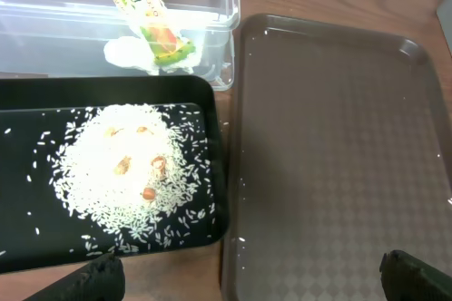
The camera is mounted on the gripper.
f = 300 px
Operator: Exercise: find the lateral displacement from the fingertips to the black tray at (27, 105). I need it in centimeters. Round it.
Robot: Left: 24 cm
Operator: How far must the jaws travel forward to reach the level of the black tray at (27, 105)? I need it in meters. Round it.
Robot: Around 0.24 m
